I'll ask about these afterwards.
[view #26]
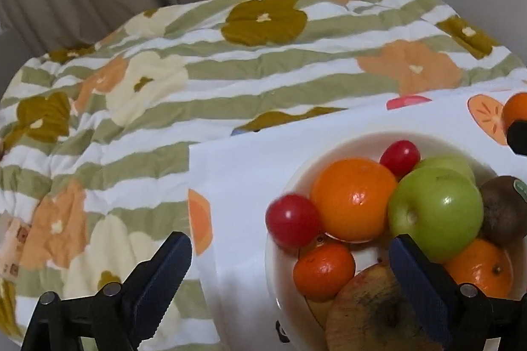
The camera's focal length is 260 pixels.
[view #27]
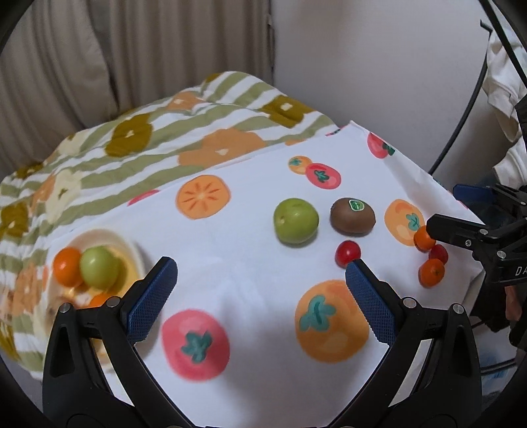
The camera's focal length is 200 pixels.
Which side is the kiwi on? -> right
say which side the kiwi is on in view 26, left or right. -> right
